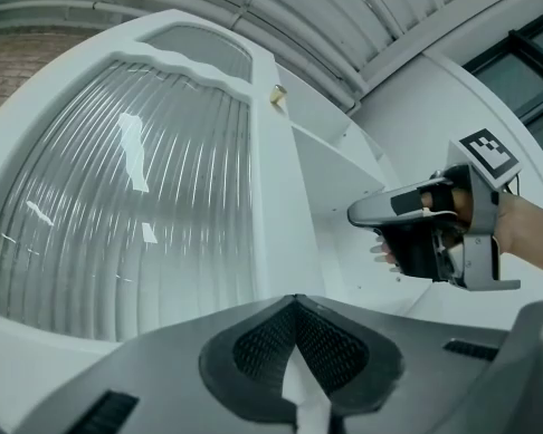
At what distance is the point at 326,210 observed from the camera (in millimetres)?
527

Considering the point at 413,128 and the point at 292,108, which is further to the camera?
the point at 413,128

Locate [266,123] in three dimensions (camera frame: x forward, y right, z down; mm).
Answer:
(174, -7, -105)

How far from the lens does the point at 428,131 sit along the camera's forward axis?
69.8 cm

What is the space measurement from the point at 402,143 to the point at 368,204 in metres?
1.116

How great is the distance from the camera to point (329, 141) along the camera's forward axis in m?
0.614

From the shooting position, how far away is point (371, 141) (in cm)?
62.2

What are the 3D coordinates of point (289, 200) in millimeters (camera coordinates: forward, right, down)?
(150, 16, -15)

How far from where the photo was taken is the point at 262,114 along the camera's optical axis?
0.580 feet

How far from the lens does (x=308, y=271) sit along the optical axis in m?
0.134

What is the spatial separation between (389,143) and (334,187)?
2.989ft

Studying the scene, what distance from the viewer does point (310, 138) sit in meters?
0.264

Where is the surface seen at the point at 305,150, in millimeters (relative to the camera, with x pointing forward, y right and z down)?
(287, 60, -121)

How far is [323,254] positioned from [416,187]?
16.06 inches

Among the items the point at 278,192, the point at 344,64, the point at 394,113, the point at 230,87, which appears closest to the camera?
the point at 278,192

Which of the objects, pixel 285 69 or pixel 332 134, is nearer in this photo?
pixel 285 69

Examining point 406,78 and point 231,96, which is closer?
point 231,96

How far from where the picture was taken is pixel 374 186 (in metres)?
0.416

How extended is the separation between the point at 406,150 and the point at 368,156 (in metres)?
0.654

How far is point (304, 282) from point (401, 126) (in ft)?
4.196

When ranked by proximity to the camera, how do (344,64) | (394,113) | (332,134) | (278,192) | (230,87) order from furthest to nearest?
(394,113), (344,64), (332,134), (230,87), (278,192)

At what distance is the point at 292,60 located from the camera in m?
0.741

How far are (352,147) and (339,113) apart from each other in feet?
0.439
